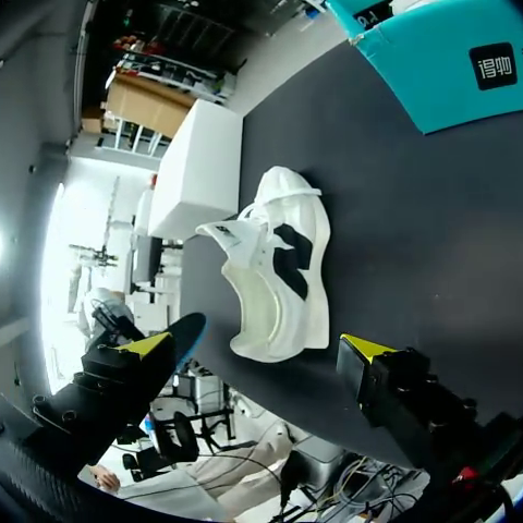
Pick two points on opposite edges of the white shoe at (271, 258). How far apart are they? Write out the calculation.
Real span ≈ 21.1 cm
Edges: (255, 201), (299, 352)
Span in pixels = √((299 - 255)² + (352 - 201)²) = 157 px
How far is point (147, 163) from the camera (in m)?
4.326
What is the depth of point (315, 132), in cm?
34.5
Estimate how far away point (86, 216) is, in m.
3.556
